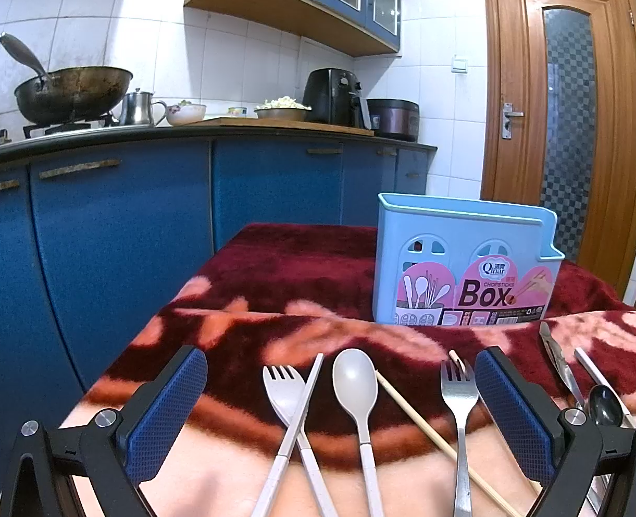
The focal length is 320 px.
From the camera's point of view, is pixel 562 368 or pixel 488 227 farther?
pixel 488 227

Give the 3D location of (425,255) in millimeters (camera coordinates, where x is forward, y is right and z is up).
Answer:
(254, 88, 3)

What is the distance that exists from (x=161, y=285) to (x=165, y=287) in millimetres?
11

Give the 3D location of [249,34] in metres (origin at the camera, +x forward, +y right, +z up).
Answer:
(1.094, -0.307, 0.933)

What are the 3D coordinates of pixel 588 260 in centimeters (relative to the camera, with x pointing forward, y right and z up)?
(113.0, 127.5, -1.3)

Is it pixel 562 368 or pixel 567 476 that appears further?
pixel 562 368

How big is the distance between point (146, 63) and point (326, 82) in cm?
70.0

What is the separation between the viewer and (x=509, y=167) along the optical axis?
129.5 centimetres

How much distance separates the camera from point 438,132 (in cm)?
147.6

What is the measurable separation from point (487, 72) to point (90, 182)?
5.349ft

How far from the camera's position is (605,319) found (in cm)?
23.8

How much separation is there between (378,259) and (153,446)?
0.816 ft

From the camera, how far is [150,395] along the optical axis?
0.255ft

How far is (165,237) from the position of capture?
587mm

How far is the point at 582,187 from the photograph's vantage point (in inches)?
42.80

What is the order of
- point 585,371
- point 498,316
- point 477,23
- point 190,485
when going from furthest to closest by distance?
point 477,23
point 498,316
point 585,371
point 190,485

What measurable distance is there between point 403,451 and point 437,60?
1.75 m

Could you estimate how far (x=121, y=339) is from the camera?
0.55 meters

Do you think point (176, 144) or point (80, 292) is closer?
point (80, 292)

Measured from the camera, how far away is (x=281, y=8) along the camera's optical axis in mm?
960

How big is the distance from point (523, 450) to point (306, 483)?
0.352ft

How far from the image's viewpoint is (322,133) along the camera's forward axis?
842 millimetres

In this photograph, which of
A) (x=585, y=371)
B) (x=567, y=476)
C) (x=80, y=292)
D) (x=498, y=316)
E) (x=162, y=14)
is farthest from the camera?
(x=162, y=14)
